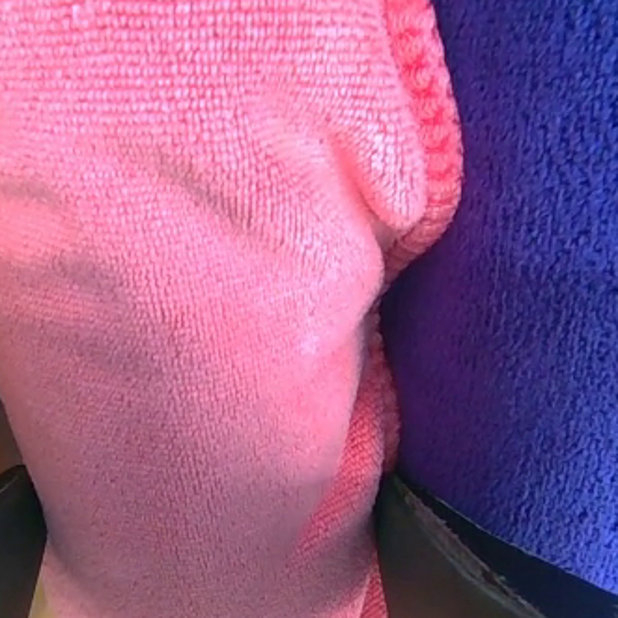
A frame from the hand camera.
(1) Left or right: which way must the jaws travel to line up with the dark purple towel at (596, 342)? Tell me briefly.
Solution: Looks like right.
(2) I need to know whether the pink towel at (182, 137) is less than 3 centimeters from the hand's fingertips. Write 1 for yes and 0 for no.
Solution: 0
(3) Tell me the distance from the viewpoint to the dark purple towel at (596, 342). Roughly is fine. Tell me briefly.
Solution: About 10 centimeters from the camera.
